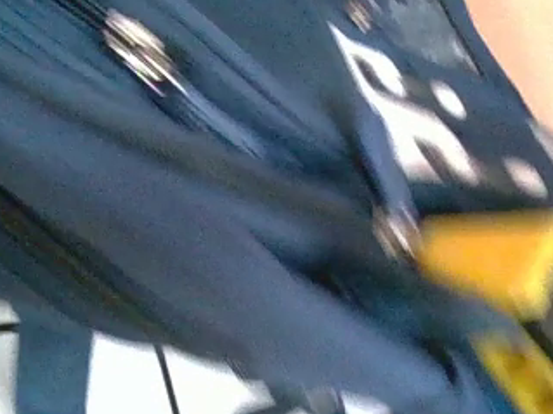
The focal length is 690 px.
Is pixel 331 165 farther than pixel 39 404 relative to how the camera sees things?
No

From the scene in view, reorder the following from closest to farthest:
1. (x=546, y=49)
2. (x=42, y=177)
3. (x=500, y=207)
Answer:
(x=42, y=177), (x=500, y=207), (x=546, y=49)

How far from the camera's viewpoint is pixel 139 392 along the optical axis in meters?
0.262

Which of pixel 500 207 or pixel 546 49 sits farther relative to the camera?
pixel 546 49

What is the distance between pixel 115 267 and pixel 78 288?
0.037ft

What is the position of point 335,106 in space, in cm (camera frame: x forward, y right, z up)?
(19.4, 1.6, 2.7)

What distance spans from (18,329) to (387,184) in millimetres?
141

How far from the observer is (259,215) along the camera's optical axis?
14.6cm

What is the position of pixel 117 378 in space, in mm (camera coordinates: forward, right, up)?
(258, -62, -66)

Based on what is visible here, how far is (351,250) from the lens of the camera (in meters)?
0.159

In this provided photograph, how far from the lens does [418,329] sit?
16.3cm

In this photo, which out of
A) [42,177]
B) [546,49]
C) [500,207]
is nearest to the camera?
[42,177]

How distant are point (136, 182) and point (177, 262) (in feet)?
0.056

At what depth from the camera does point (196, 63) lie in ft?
0.504

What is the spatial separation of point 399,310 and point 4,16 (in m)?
0.105

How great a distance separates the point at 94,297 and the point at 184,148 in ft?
0.116

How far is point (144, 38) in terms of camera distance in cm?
14.7

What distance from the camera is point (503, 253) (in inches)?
6.97

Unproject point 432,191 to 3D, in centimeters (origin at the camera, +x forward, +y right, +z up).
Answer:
(21.4, 4.8, 0.4)

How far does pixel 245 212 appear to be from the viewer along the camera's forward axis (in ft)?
0.470

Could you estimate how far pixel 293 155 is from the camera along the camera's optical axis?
0.175 metres

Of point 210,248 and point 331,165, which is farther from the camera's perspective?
point 331,165

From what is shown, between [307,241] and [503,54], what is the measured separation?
0.563 meters
